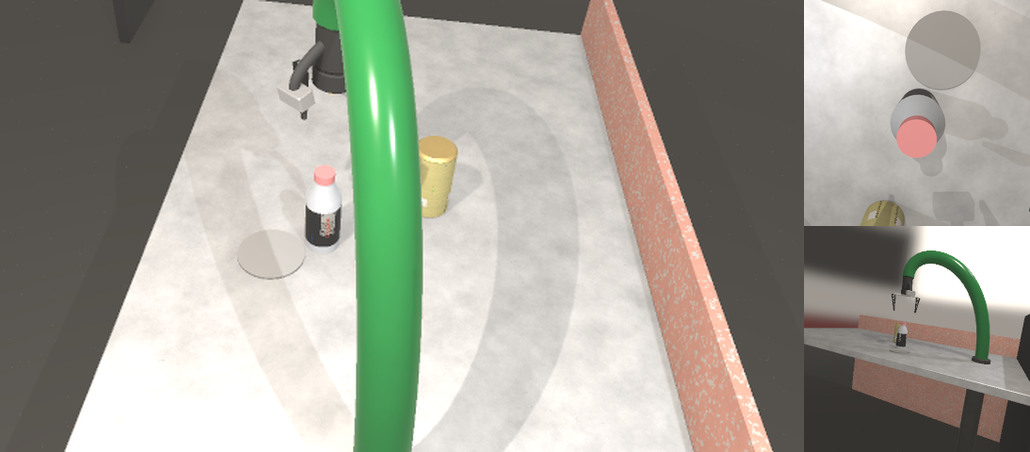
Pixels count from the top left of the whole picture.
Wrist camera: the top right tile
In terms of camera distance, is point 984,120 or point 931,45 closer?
point 931,45

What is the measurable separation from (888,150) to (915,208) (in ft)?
0.354

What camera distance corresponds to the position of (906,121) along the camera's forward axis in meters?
0.141

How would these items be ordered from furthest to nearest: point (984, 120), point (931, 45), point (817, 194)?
point (817, 194), point (984, 120), point (931, 45)

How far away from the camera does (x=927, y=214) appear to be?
31.7 cm

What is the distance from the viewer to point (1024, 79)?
26.9cm

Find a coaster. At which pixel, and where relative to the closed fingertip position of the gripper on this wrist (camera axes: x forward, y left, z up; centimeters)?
[942,49], offset (16.9, -3.7, 12.4)

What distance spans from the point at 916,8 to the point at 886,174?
0.801 ft

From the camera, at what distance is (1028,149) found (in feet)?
0.951

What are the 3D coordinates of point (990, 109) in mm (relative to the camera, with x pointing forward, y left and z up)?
(279, -104, 6)

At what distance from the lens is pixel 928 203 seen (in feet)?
1.026

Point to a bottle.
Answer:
[917,127]

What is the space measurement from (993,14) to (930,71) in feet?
0.352

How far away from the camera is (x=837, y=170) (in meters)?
0.304

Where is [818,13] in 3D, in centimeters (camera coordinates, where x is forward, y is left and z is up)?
(25.6, 13.3, 13.4)

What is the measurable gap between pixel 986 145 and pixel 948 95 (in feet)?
0.310

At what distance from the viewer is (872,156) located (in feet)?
0.977

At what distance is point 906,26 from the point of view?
258 millimetres
